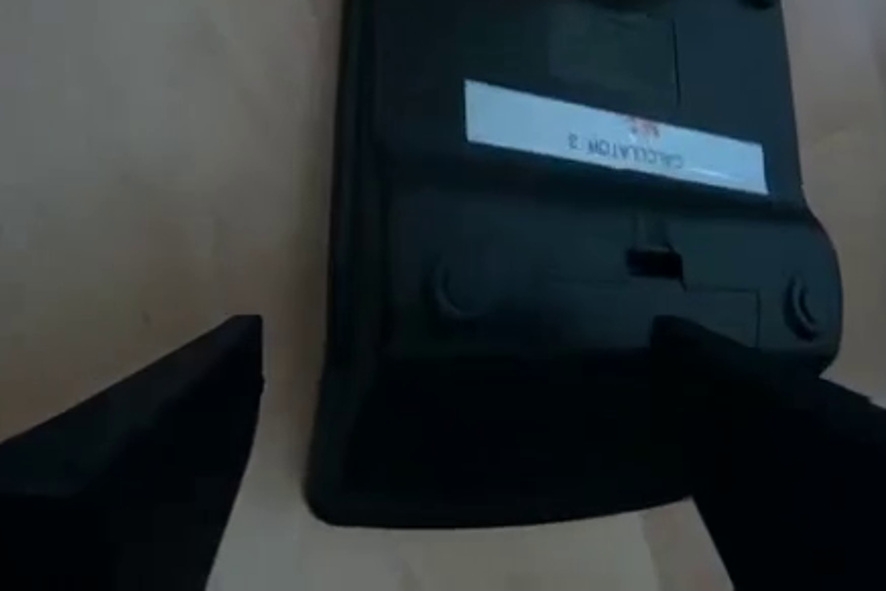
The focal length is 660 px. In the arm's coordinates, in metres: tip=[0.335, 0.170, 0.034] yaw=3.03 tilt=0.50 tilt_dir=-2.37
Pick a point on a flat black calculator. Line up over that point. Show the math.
Flat black calculator: pixel (574, 208)
Going straight down, the gripper lands at: (461, 340)
Error right in the image ≈ 0.025 m
Error up in the image ≈ 0.023 m
Image right, in the arm's axes = (cos(yaw), sin(yaw)) = (cos(3.03), sin(3.03)) = (-0.994, 0.111)
Image up, in the arm's axes = (-sin(yaw), cos(yaw)) = (-0.111, -0.994)
Move = error right × image right + error up × image up = 0.025 × (-0.994, 0.111) + 0.023 × (-0.111, -0.994) = (-0.027, -0.020) m
Goal = tip + move = (0.335, 0.170) + (-0.027, -0.020) = (0.308, 0.150) m
Length of the move = √((-0.027)² + (-0.020)²) = 0.034 m
Lined up before moving (within 0.02 m)? 0.034 ≥ 0.02, so no
